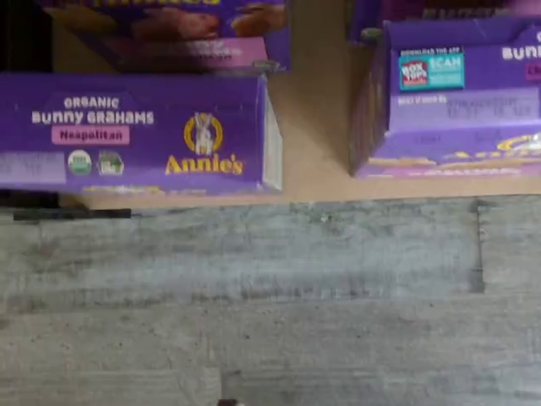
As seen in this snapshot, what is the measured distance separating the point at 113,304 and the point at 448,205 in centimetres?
32.3

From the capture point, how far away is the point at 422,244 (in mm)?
462

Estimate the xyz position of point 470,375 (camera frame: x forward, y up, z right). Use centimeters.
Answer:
(45.3, -14.4, 17.0)

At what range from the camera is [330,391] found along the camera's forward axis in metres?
0.462

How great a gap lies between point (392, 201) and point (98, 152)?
0.315 metres

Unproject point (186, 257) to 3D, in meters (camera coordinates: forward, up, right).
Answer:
(0.478, -0.043, -0.086)

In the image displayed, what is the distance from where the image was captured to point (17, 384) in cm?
48.6

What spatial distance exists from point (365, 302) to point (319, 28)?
0.784ft

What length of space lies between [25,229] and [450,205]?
0.399 meters

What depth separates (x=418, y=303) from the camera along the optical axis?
0.460 metres

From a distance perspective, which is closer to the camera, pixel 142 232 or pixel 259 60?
pixel 259 60

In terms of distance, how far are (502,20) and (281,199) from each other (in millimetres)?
229

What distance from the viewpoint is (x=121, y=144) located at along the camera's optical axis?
0.204 meters

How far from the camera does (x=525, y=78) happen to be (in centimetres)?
19.6

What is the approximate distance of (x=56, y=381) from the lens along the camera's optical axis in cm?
48.3

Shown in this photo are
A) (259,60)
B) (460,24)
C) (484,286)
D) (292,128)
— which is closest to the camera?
(460,24)

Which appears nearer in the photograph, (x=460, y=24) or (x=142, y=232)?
(x=460, y=24)

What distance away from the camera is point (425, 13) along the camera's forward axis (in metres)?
0.329

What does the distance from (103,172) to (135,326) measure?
307 millimetres

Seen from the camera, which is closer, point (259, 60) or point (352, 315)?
point (259, 60)

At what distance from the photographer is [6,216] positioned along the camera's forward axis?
49.5 centimetres

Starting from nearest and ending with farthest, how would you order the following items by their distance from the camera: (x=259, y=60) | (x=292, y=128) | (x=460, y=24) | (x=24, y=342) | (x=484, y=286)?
(x=460, y=24) → (x=259, y=60) → (x=292, y=128) → (x=484, y=286) → (x=24, y=342)

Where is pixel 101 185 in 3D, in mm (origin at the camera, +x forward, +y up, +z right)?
(215, 11, -74)
